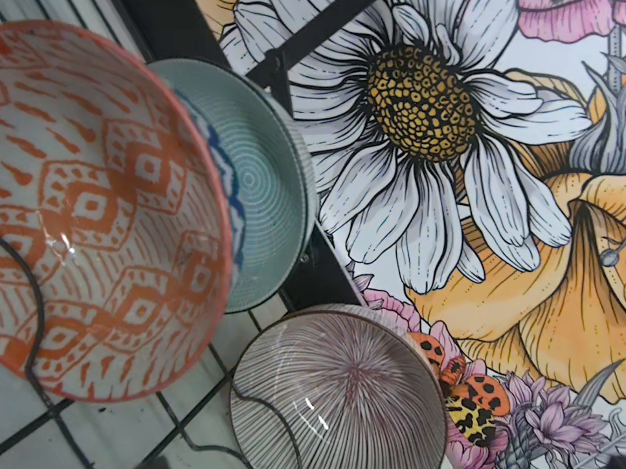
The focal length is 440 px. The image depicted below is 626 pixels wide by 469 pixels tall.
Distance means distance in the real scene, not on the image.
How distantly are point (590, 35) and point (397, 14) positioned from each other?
5.84 inches

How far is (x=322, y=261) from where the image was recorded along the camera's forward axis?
271mm

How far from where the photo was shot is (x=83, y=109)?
0.609ft

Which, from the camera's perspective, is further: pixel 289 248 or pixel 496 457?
pixel 496 457

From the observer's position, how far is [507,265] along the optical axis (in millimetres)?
375

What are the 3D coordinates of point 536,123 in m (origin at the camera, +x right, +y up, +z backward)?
(0.182, 0.084, -0.326)

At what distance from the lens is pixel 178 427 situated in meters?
0.20

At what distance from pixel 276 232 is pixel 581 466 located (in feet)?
1.40

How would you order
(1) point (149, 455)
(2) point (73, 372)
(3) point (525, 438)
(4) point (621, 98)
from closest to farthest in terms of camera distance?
(2) point (73, 372) < (1) point (149, 455) < (4) point (621, 98) < (3) point (525, 438)

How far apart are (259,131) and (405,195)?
0.23 m

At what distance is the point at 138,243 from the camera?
8.10 inches

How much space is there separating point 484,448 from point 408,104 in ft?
1.16

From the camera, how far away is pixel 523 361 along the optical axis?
0.40m

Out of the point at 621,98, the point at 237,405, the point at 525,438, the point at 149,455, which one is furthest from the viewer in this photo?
the point at 525,438

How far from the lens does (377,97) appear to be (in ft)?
1.23

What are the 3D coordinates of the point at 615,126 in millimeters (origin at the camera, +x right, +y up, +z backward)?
(236, 79, -303)

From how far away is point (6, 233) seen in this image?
0.19 meters

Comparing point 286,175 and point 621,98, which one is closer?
point 286,175

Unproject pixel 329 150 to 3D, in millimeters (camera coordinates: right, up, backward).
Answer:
(18, 73, -411)

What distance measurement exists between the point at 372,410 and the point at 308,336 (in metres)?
0.06

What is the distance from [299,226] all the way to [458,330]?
28.3cm

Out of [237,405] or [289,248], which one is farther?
[237,405]

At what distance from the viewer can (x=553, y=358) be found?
386 mm
